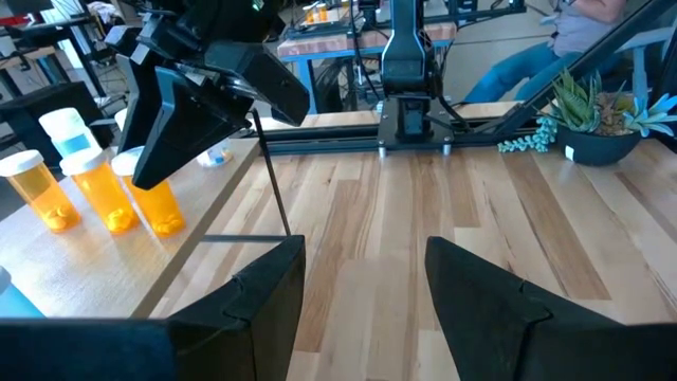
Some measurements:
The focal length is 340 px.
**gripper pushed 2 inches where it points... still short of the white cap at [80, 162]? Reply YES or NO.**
YES

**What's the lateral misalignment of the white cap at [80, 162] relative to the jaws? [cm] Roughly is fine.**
19 centimeters to the left

